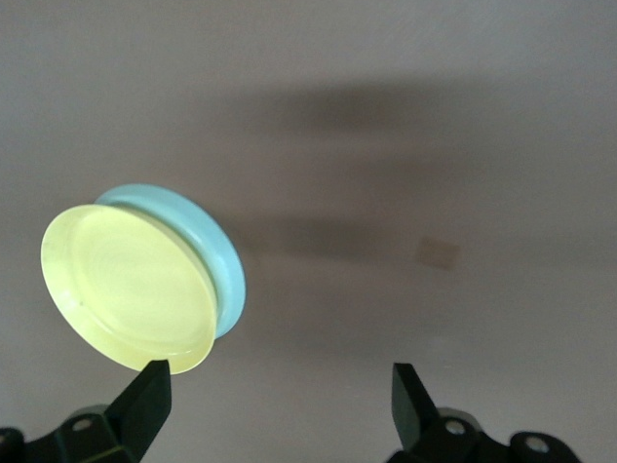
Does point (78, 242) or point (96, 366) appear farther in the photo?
point (96, 366)

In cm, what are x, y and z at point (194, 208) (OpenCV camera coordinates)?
(-9.9, -2.0, 32.7)

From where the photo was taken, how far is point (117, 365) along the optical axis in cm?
46.0

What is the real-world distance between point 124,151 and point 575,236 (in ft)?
1.189

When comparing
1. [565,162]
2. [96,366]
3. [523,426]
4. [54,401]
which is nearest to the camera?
[565,162]

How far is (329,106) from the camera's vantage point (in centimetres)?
26.9

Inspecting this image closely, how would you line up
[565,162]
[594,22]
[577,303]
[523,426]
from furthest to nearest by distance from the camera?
[523,426] → [577,303] → [565,162] → [594,22]

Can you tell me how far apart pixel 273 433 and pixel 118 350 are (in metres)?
0.196

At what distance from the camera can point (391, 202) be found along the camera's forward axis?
28.6 centimetres

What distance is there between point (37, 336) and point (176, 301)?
10.76 inches

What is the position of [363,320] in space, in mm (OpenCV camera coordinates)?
(49, 79, 336)

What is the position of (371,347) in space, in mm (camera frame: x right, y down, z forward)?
(58, 106, 345)

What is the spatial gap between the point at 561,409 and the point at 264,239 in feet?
0.970

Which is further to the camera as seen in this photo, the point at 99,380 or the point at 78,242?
the point at 99,380

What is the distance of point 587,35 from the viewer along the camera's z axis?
21.5 centimetres

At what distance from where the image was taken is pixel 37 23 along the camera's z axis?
0.301 m

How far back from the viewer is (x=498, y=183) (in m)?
0.260

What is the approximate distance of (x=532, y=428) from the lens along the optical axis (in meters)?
0.336

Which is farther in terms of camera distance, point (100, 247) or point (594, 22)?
point (100, 247)

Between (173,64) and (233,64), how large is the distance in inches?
1.96

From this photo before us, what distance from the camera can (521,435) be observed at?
100mm

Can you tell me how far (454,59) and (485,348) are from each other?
22.9cm

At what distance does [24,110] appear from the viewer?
33.8 cm
